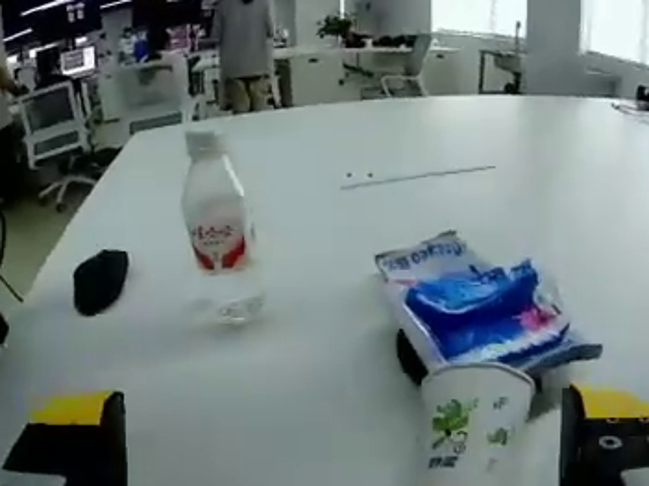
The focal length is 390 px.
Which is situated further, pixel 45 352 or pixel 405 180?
pixel 405 180

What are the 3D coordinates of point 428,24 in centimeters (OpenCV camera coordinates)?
(128.6, -274.7, 425.3)

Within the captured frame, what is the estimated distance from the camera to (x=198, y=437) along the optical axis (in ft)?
0.813

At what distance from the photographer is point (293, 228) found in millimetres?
497

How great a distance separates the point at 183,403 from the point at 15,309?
287mm

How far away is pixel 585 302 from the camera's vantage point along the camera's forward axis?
1.084 ft

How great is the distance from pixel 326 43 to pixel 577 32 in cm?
249.0

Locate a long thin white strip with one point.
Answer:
(416, 174)

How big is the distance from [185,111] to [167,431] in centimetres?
252.4

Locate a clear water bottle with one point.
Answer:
(215,228)

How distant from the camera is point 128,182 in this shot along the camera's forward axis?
679 millimetres

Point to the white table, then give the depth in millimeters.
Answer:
[333, 374], 296 millimeters

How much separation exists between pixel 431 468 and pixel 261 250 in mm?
327

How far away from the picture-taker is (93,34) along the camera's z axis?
2.637m

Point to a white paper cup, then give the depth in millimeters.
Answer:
(466,433), 181 millimeters

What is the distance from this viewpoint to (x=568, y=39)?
7.470 ft

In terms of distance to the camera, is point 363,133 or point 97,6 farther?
point 97,6

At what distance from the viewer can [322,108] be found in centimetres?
107.0

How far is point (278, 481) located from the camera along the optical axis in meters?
0.219

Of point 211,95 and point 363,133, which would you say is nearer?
point 363,133

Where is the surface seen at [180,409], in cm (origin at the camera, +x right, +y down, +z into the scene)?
(-11.2, 12.9, 26.9)
